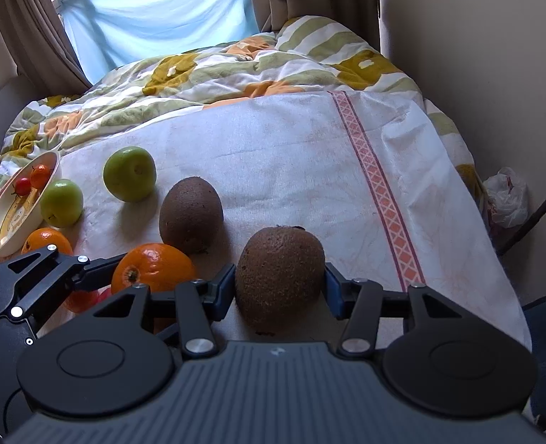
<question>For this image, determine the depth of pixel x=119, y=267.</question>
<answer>13.4 centimeters.</answer>
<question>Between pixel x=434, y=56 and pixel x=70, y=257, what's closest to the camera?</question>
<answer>Pixel x=70, y=257.</answer>
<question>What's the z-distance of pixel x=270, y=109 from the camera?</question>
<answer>29.7 centimeters.</answer>
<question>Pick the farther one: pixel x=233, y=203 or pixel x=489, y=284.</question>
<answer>Pixel x=233, y=203.</answer>
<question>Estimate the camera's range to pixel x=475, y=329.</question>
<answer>5.2 centimeters.</answer>
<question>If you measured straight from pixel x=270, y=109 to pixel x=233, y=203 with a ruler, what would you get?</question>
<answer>14.6 centimeters.</answer>
